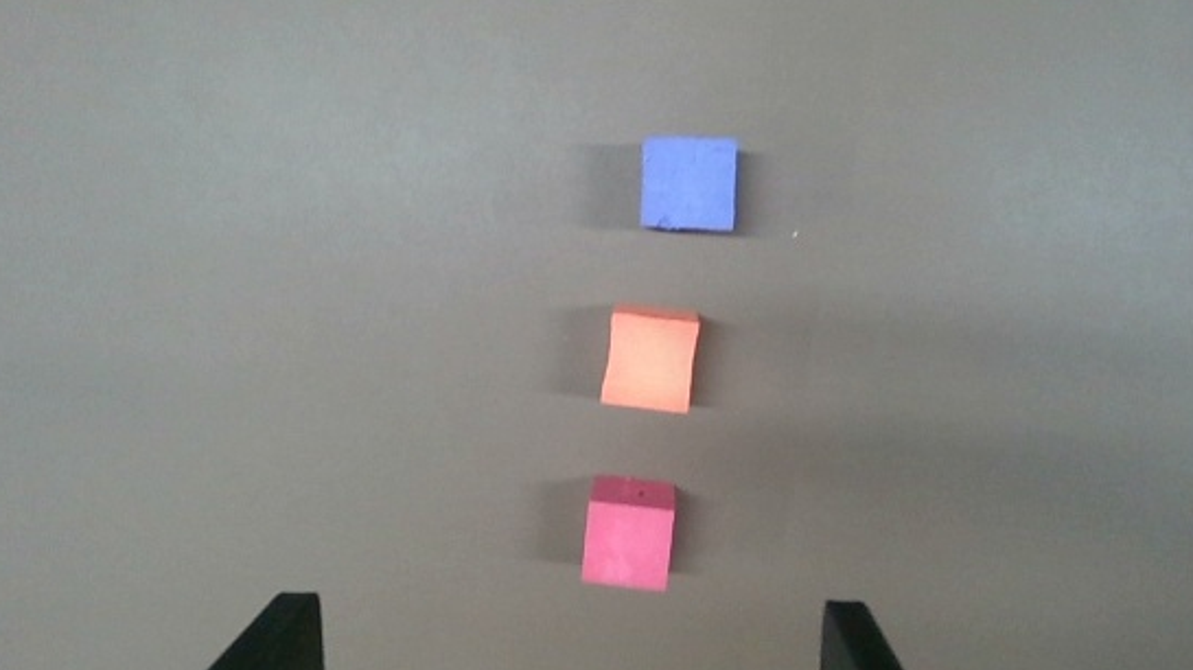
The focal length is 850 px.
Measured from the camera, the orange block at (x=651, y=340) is 22.5 in away.
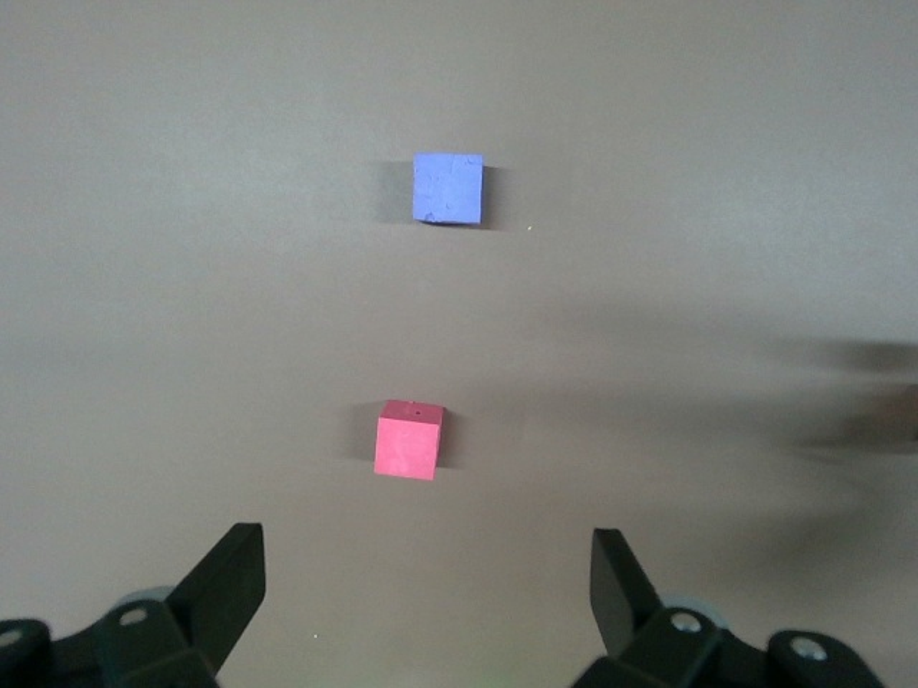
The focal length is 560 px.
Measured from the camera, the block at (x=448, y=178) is 19.4 in away.
